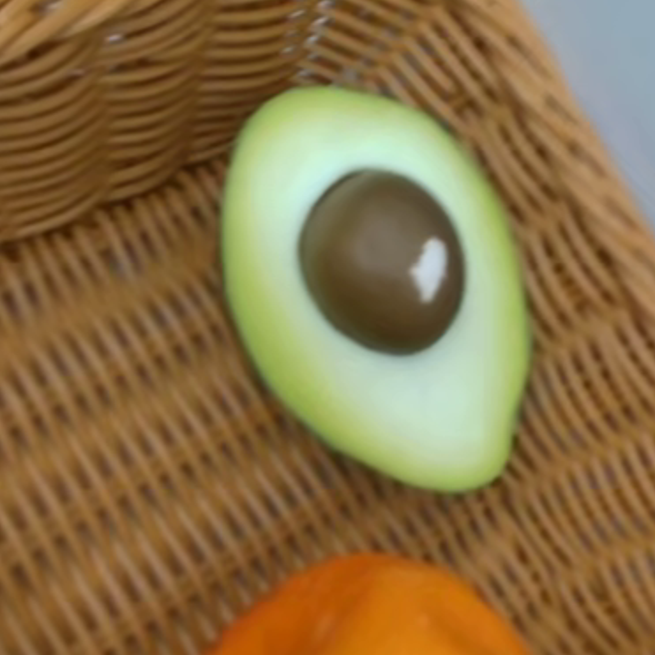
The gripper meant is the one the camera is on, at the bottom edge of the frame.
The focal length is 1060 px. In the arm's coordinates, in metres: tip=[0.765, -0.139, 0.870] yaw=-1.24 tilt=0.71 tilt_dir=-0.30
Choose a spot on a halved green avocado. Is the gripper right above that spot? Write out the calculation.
Halved green avocado: at (380, 286)
Spot straight below the gripper: (107, 587)
Error right in the picture: about 0.036 m
Error up in the picture: about 0.056 m
Picture right, in the arm's axes = (cos(yaw), sin(yaw)) = (cos(-1.24), sin(-1.24)) = (0.325, -0.946)
Picture up, in the arm's axes = (-sin(yaw), cos(yaw)) = (0.946, 0.325)
Move = error right * picture right + error up * picture up = 0.036 * (0.325, -0.946) + 0.056 * (0.946, 0.325) = (0.065, -0.016) m
Target = tip + move = (0.765, -0.139) + (0.065, -0.016) = (0.830, -0.155) m
Distance to move = sqrt(0.065^2 + (-0.016)^2) = 0.067 m
Lined up (within 0.02 m)? 0.067 >= 0.02, so no
